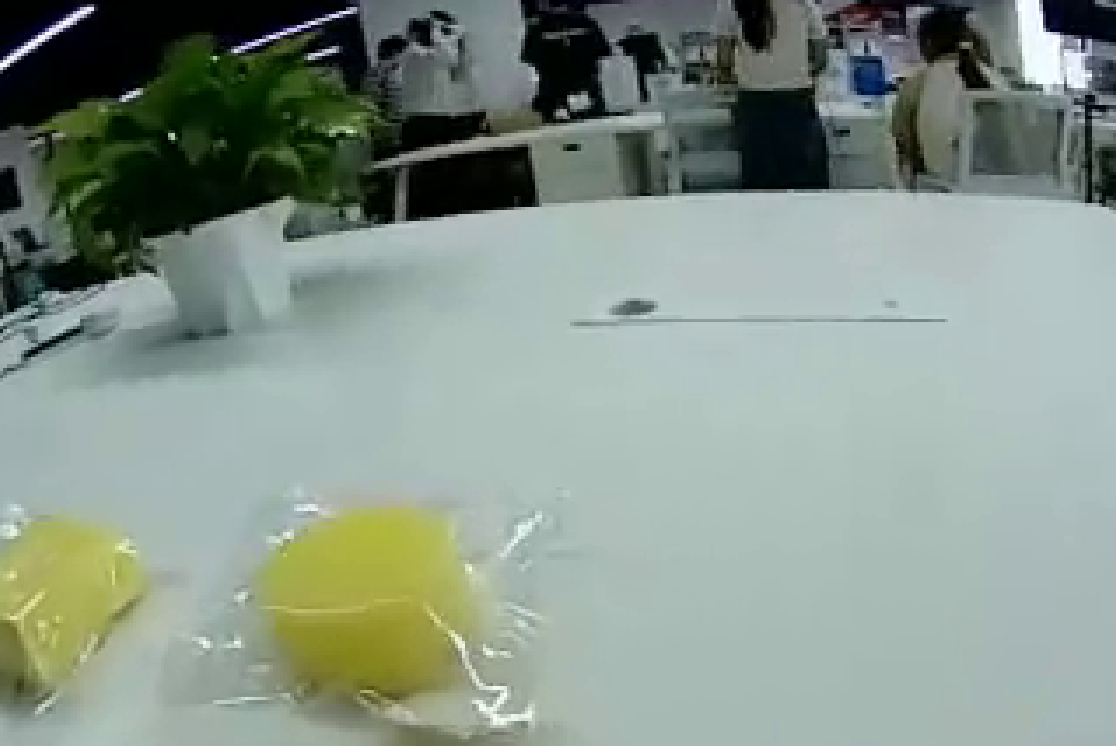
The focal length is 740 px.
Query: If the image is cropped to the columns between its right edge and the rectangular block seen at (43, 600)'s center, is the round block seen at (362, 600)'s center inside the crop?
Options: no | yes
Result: yes
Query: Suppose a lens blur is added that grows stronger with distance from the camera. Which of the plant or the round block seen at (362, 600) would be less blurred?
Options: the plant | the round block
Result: the round block
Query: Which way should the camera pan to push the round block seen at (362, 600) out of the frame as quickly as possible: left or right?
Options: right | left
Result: right
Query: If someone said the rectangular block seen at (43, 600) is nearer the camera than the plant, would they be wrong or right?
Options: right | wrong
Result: right
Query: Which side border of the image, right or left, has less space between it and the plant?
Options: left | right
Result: left
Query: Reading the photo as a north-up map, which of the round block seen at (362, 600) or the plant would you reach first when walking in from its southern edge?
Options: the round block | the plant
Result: the round block
